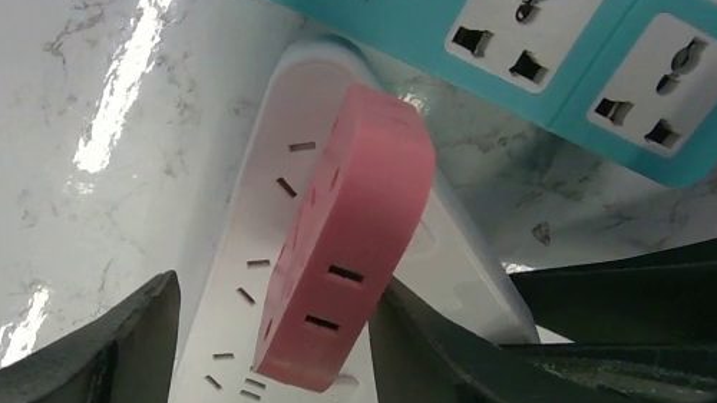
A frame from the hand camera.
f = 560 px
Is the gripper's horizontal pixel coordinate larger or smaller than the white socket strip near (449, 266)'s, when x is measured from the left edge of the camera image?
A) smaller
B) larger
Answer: A)
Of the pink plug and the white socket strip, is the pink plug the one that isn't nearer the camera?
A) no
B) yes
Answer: A)
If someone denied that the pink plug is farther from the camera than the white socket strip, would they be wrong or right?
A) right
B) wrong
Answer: A)
